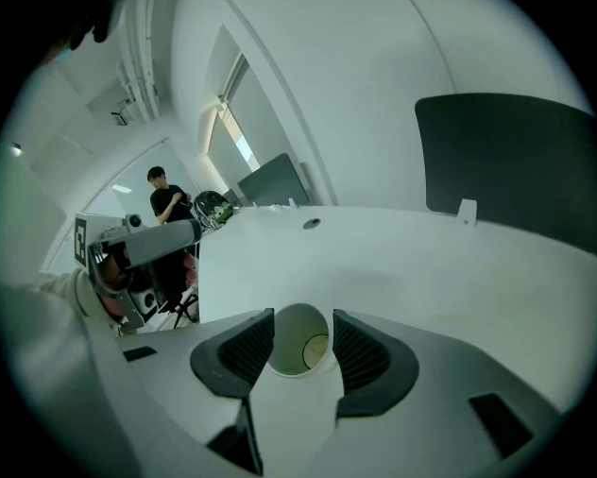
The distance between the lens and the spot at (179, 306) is 158.5 cm.
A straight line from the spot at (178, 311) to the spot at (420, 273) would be 261.7 cm long.
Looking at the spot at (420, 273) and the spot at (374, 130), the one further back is the spot at (374, 130).
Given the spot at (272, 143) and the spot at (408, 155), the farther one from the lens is the spot at (272, 143).
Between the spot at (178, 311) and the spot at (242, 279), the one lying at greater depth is the spot at (178, 311).
